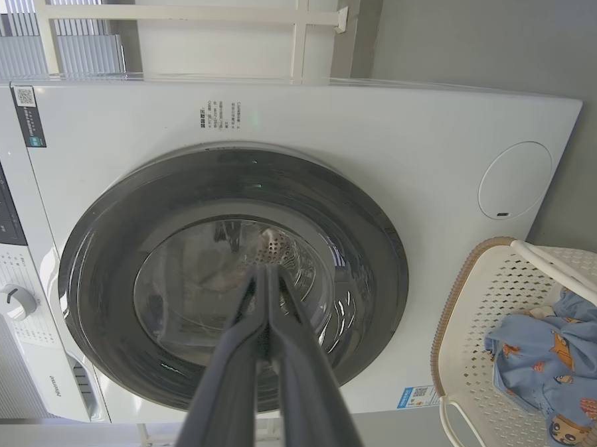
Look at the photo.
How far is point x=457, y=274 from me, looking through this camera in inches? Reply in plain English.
The camera sees point x=457, y=274 at a depth of 19.1 in.

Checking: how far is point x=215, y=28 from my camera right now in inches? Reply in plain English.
Relative to the camera, point x=215, y=28 sits at a depth of 39.9 in.

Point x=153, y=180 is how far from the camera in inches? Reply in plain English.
The distance from the camera to point x=153, y=180 is 12.6 in.

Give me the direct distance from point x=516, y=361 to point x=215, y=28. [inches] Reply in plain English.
Point x=215, y=28 lies at a distance from point x=516, y=361 of about 43.8 in.

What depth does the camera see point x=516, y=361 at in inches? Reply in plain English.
Seen from the camera, point x=516, y=361 lies at a depth of 18.5 in.

